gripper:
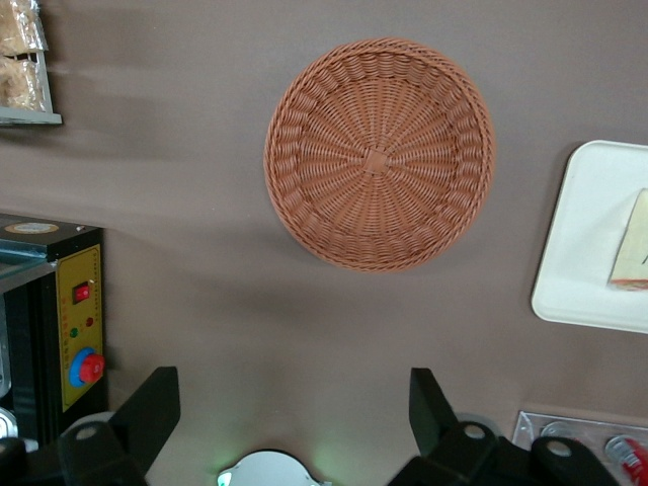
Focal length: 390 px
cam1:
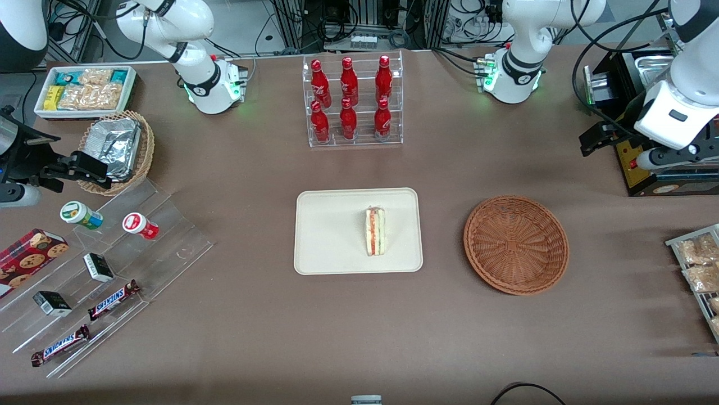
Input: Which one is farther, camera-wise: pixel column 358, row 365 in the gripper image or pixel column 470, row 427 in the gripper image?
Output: Pixel column 358, row 365 in the gripper image
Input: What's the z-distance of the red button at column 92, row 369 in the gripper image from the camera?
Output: 594 mm
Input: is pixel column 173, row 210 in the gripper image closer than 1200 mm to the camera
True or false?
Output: True
